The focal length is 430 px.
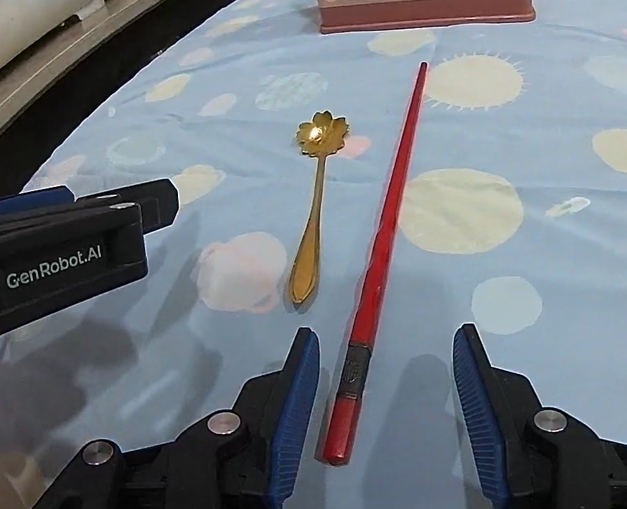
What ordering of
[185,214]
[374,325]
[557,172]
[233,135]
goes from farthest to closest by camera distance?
1. [233,135]
2. [185,214]
3. [557,172]
4. [374,325]

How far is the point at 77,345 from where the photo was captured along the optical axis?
18.4cm

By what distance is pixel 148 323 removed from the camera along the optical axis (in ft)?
0.591

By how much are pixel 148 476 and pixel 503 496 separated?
0.067m

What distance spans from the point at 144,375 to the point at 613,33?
37.0 centimetres

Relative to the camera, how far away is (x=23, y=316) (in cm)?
8.4

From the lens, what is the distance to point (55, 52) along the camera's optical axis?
37.7 centimetres

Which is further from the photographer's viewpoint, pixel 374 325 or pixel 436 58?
pixel 436 58

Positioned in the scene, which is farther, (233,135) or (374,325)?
(233,135)

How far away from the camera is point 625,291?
0.407ft

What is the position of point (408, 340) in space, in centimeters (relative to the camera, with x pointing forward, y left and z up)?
(14.1, -3.1, -2.9)

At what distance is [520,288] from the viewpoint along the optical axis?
0.140m

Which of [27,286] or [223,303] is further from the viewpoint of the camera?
[223,303]

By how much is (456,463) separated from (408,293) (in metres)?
0.064

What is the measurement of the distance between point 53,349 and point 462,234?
0.200 m

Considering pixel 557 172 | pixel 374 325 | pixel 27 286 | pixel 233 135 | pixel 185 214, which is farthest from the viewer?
pixel 233 135

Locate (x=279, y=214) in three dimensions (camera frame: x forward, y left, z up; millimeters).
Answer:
(201, 16, 18)

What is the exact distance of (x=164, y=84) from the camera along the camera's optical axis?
1.191 feet

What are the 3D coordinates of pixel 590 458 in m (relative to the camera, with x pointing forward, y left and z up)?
(0.060, -0.048, -0.038)

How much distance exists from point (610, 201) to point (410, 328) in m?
0.102

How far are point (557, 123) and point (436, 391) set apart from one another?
0.501ft

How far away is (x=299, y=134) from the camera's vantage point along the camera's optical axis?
22.9 cm

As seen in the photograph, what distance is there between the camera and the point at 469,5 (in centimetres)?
28.6
